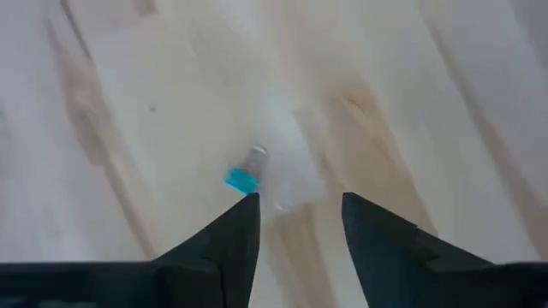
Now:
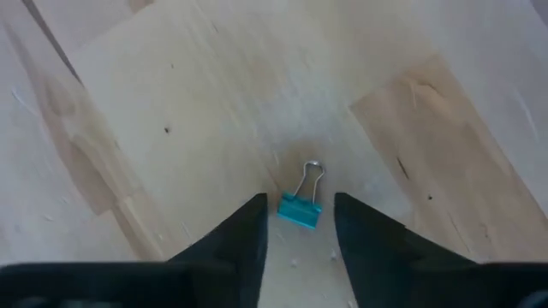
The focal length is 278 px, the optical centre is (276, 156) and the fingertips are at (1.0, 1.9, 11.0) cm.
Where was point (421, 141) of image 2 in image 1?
[343, 145]
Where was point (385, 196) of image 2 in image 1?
[308, 179]
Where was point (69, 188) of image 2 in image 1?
[74, 143]
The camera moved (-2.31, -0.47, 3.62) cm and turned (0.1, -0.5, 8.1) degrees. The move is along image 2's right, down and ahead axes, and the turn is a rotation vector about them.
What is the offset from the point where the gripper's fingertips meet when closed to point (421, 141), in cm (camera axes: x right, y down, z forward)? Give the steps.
Same point in image 1: (343, 145)
Lens distortion: small
Without the rotation = (343, 145) rotated by (-0.1, 0.5, -8.1) degrees = (343, 136)
Disparity in x = 343 - 421 = -78 px
Pixels from centre = 343 - 276 = 67 px
Depth = (focal length * move right - pixels from centre * move ahead) / disparity = (278 * (-2.31) - 67 * 3.62) / (-78) = (-642.18 - 242.54) / (-78) = -884.72 / (-78) = 11.3 cm
Right of the camera = (x - centre x) * depth / focal length = (421 - 276) * 11.3 / 278 = 5.9 cm
Down from the camera = (y - centre y) * depth / focal length = (141 - 156) * 11.3 / 278 = -0.6 cm
Offset = (right, down, depth) - fingertips = (5.9, -0.6, 11.3) - (1.0, 1.9, 11.0) = (4.9, -2.5, 0.3) cm
Between the fingers? no
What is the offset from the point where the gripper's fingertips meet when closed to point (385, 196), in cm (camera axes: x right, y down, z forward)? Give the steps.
Same point in image 1: (308, 179)
Lens distortion: small
Without the rotation = (308, 179) rotated by (-0.1, 0.5, -8.1) degrees = (313, 175)
Disparity in x = 313 - 385 = -72 px
Pixels from centre = 313 - 276 = 37 px
Depth = (focal length * move right - pixels from centre * move ahead) / disparity = (278 * (-2.31) - 37 * 3.62) / (-72) = (-642.18 - 133.94) / (-72) = -776.12 / (-72) = 10.8 cm
Right of the camera = (x - centre x) * depth / focal length = (385 - 276) * 10.8 / 278 = 4.2 cm
Down from the camera = (y - centre y) * depth / focal length = (196 - 156) * 10.8 / 278 = 1.6 cm
Offset = (right, down, depth) - fingertips = (4.2, 1.6, 10.8) - (1.0, 1.9, 11.0) = (3.2, -0.3, -0.2) cm
Between the fingers? maybe
